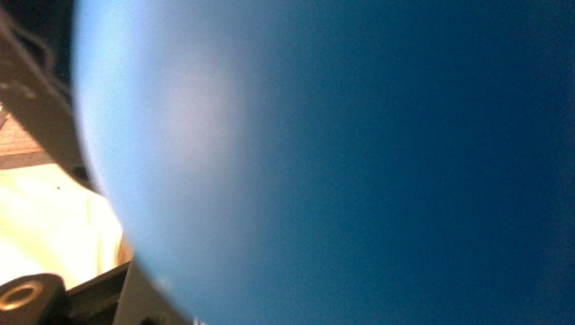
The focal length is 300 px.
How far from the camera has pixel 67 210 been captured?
39.2 centimetres

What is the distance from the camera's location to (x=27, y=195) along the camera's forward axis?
0.389 m

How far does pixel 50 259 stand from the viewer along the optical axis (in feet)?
1.041

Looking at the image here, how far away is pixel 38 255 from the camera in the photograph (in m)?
0.315

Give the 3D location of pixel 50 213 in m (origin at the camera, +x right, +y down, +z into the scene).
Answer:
(-0.303, 0.066, 0.375)

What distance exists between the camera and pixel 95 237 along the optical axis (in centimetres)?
37.4

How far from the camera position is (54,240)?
0.341 metres

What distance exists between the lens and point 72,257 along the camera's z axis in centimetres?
33.3

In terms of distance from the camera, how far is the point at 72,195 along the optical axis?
429mm

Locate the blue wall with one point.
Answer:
(353, 163)
